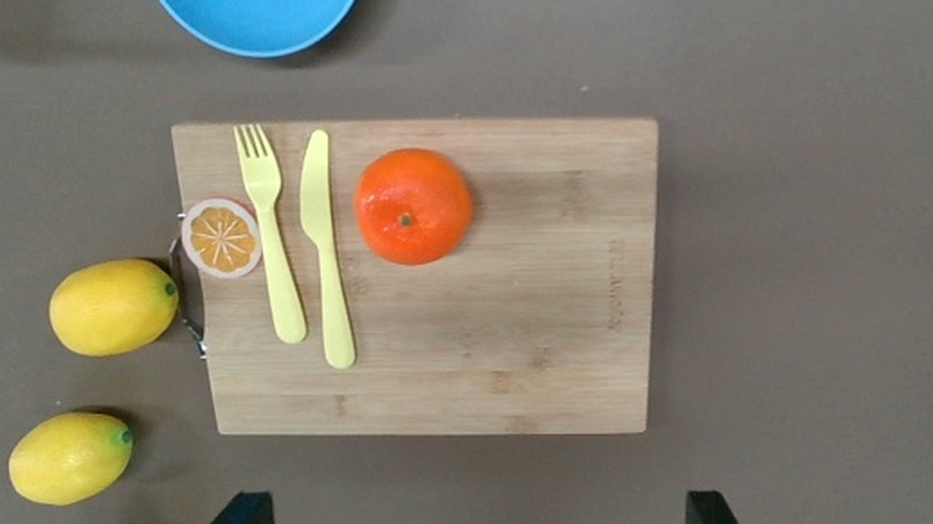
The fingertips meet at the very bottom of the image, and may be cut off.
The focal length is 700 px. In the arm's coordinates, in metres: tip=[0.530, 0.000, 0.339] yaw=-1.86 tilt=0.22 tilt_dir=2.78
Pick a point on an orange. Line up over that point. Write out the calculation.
Orange: at (409, 200)
Going straight down, the gripper lands at: (518, 185)
Offset right in the picture ≈ -0.065 m
Offset up in the picture ≈ 0.004 m
Picture right, in the arm's axes = (cos(yaw), sin(yaw)) = (cos(-1.86), sin(-1.86)) = (-0.285, -0.958)
Picture up, in the arm's axes = (-sin(yaw), cos(yaw)) = (0.958, -0.285)
Move = offset right × picture right + offset up × picture up = -0.065 × (-0.285, -0.958) + 0.004 × (0.958, -0.285) = (0.022, 0.061) m
Target = tip + move = (0.530, 0.000) + (0.022, 0.061) = (0.552, 0.061) m
Length of the move = √(0.022² + 0.061²) = 0.065 m
Lined up to begin with (within 0.02 m)? 0.065 ≥ 0.02, so no
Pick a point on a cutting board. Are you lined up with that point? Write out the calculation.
Cutting board: at (510, 335)
Going straight down, the gripper lands at: (518, 185)
Offset right in the picture ≈ -0.007 m
Offset up in the picture ≈ -0.112 m
Picture right, in the arm's axes = (cos(yaw), sin(yaw)) = (cos(-1.86), sin(-1.86)) = (-0.285, -0.958)
Picture up, in the arm's axes = (-sin(yaw), cos(yaw)) = (0.958, -0.285)
Move = offset right × picture right + offset up × picture up = -0.007 × (-0.285, -0.958) + (-0.112) × (0.958, -0.285) = (-0.105, 0.039) m
Target = tip + move = (0.530, 0.000) + (-0.105, 0.039) = (0.425, 0.039) m
Length of the move = √((-0.105)² + 0.039²) = 0.112 m
Lined up (within 0.02 m)? 0.112 ≥ 0.02, so no
